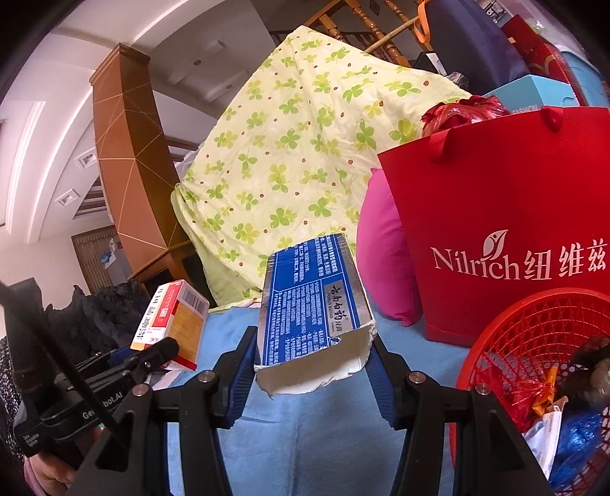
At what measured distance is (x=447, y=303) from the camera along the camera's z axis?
300mm

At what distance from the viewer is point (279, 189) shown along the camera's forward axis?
1.078 m

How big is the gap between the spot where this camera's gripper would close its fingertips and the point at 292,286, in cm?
2.8

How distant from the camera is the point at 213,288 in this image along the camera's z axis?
4.142ft

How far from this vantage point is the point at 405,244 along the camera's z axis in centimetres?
43.0

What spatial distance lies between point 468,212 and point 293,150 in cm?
99.6

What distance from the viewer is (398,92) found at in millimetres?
483

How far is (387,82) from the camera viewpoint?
1.721ft

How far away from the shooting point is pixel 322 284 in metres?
0.126

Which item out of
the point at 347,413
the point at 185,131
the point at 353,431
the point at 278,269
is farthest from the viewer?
the point at 185,131

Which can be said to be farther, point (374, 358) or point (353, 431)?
point (353, 431)

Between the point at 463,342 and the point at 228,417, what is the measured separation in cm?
37.5

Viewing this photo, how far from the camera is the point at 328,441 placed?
271mm

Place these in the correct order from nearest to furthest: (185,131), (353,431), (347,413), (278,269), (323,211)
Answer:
(278,269)
(353,431)
(347,413)
(323,211)
(185,131)

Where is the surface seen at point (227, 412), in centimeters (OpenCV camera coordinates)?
(-2.7, 4.7, 6.4)

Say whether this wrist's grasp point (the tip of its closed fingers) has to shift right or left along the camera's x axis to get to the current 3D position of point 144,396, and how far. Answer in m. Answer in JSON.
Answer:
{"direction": "left", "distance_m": 0.060}

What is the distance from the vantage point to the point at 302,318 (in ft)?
0.362

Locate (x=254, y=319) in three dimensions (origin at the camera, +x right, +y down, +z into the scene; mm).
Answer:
(-194, 181, 813)

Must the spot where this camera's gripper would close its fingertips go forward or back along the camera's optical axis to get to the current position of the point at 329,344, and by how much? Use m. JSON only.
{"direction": "back", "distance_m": 0.034}

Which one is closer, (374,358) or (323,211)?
(374,358)

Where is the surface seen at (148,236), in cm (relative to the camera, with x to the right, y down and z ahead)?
(-87.3, -17.7, 105.5)

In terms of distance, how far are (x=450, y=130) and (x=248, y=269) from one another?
98.4cm

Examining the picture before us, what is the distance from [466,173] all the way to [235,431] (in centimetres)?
53.1

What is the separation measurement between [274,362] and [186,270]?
4.044 ft

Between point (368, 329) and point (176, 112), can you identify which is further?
point (176, 112)

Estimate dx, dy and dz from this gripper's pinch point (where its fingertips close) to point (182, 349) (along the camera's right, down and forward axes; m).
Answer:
(-0.116, 0.038, 0.055)

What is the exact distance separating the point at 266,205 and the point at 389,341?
2.914ft
